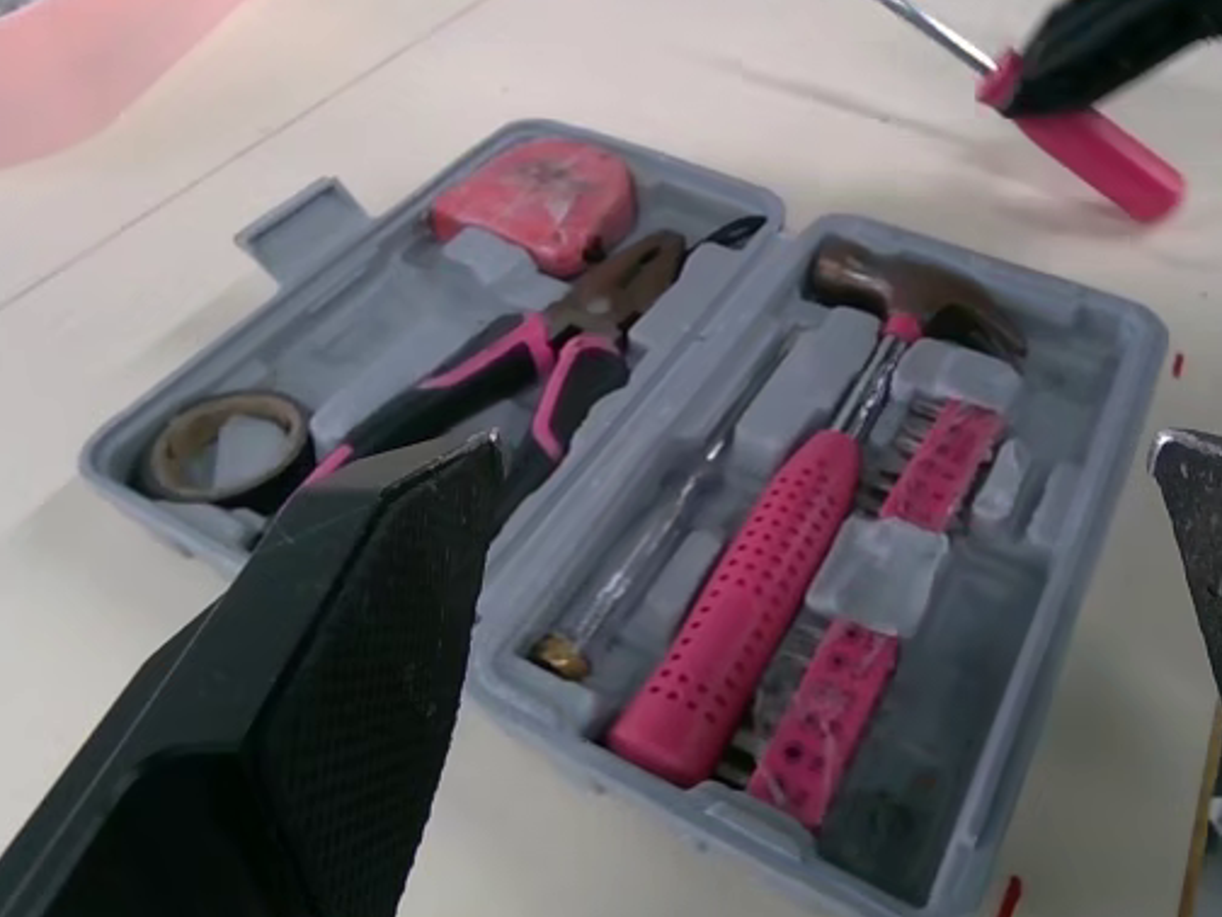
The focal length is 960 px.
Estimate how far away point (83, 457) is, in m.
0.247
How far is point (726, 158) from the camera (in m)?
0.372
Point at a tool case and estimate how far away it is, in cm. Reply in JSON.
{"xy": [379, 299], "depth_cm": 30.3}
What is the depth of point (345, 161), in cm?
37.0
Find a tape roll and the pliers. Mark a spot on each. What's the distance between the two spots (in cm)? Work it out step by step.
Tape roll: pixel (168, 476), depth ~ 25.2 cm
Pliers: pixel (566, 343), depth ~ 29.3 cm
Gap across the image ~ 10.6 cm
Depth gap = 29.3 - 25.2 = 4.1 cm
Distance = sqrt(gap across the image**2 + depth gap**2) = sqrt(10.6**2 + 4.1**2) = 11.4 cm
